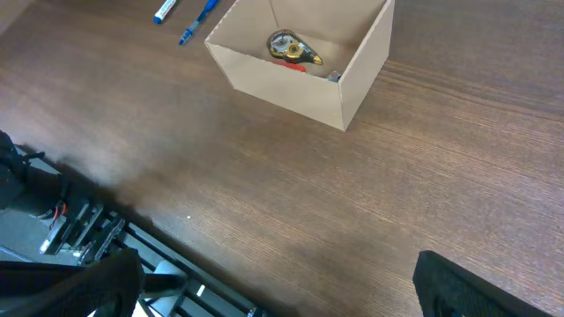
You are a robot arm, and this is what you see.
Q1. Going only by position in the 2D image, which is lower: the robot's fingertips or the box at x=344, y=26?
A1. the robot's fingertips

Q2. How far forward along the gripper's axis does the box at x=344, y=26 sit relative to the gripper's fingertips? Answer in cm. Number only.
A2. 36.9

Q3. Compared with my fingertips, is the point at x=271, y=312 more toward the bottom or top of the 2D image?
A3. bottom

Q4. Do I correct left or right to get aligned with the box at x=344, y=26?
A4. right

